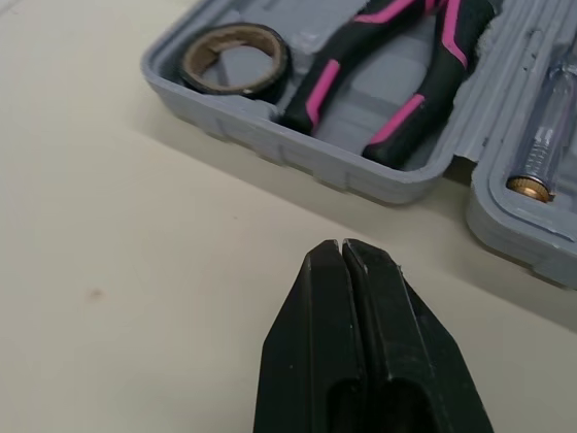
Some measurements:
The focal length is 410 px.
Could you tell me how far apart the point at 373,77 and the pliers near 446,73 really are?
A: 6 centimetres
B: 3 centimetres
B
What's the z-distance of the worktop near 108,274 from the camera?
A: 66 centimetres
B: 23 centimetres
C: 14 centimetres
D: 39 centimetres
C
Tell me how far into the scene the tester screwdriver near 547,135 sits, measured from the camera.
A: 7 centimetres
B: 13 centimetres
B
Could you work out the distance between the tape roll near 233,60 and the worktop near 108,274?
A: 7 centimetres
B: 9 centimetres
C: 5 centimetres
D: 13 centimetres
B
Which one is farther, camera-wise: the tape roll near 233,60 or the pliers near 446,73?
A: the pliers
B: the tape roll
B
What distance separates the point at 298,27 from the camera?
A: 17 centimetres
B: 8 centimetres
C: 4 centimetres
A
How far off is the point at 157,400 from whoever took this picture?
A: 5 centimetres
B: 12 centimetres
B
Distance of the point at 228,192 relative to the tool case near 284,143?
A: 3 centimetres
B: 14 centimetres
C: 1 centimetre
D: 6 centimetres
A
